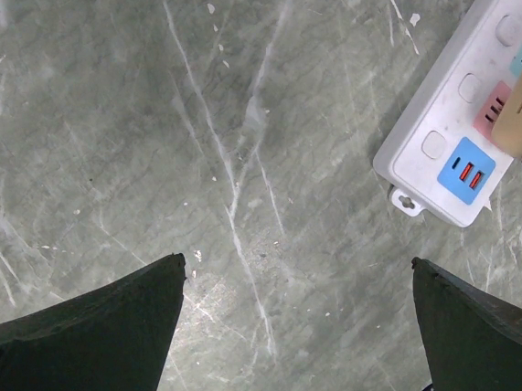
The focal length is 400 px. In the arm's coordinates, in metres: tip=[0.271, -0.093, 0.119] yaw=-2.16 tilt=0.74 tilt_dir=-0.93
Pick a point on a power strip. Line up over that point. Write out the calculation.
Power strip: pixel (439, 160)
Where the gripper would land: (254, 212)
Offset right in the picture ≈ 0.112 m
Offset up in the picture ≈ 0.034 m
Picture right, in the arm's axes = (cos(yaw), sin(yaw)) = (cos(-2.16), sin(-2.16)) = (-0.556, -0.831)
Picture up, in the arm's axes = (-sin(yaw), cos(yaw)) = (0.831, -0.556)
Move = offset right · picture right + offset up · picture up = 0.112 · (-0.556, -0.831) + 0.034 · (0.831, -0.556) = (-0.034, -0.112) m
Goal = tip + move = (0.271, -0.093) + (-0.034, -0.112) = (0.237, -0.205) m
Distance to move = √((-0.034)² + (-0.112)²) = 0.117 m
Lined up already (within 0.02 m)? 0.117 ≥ 0.02, so no
